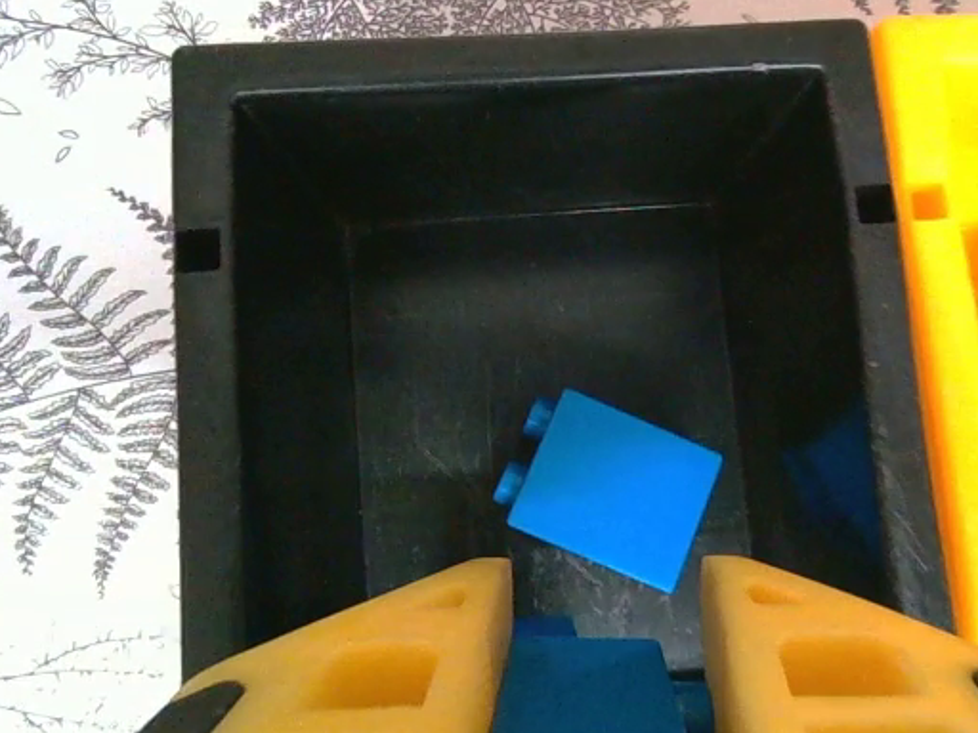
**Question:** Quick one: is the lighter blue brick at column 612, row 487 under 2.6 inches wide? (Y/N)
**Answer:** Y

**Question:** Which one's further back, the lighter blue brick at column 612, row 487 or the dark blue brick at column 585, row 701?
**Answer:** It's the lighter blue brick.

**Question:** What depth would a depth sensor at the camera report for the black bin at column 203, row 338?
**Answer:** Roughly 4.5 inches.

